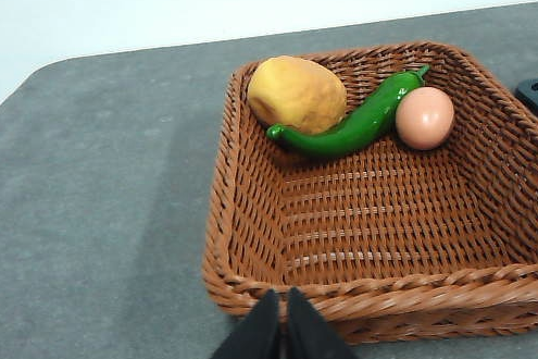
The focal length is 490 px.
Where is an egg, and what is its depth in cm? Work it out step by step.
Position in the image: (426, 118)
Opposite edges: (396, 119), (453, 119)
Apparent size = 453 - 396 = 57 px
Actual size ~ 4.1 cm
Distance = focal length * actual size / apparent size = 490 * 4.1 / 57 = 35.2 cm
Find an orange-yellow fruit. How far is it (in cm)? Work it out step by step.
Position in the image: (297, 94)
Opposite edges: (248, 84), (346, 104)
Apparent size = sqrt((346 - 248)**2 + (104 - 84)**2) = 100 px
Actual size ~ 7.8 cm
Distance = focal length * actual size / apparent size = 490 * 7.8 / 100 = 38.2 cm
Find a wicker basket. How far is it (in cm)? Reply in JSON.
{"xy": [383, 297], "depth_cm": 19.6}
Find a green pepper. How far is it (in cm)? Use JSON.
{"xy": [358, 122], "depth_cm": 38.1}
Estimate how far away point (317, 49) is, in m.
0.640
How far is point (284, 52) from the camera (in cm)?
64.5
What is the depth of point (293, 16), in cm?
70.1
